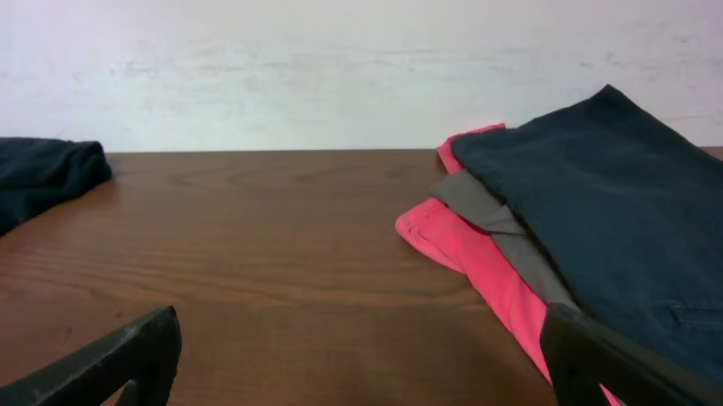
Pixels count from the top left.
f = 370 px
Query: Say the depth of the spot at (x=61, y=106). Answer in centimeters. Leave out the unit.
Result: 62.5
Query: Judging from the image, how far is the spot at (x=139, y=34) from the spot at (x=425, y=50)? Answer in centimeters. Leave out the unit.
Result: 43.0
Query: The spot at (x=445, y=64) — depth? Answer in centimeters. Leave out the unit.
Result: 53.6
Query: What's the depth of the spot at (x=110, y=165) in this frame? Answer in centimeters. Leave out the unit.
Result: 60.8
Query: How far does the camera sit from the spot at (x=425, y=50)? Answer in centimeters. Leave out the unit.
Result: 52.8
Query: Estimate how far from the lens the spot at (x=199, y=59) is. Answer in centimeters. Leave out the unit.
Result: 56.1
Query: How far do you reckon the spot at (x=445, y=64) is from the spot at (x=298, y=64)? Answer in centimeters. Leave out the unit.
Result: 21.9
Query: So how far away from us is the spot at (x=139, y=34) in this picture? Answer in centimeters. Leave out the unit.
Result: 55.0
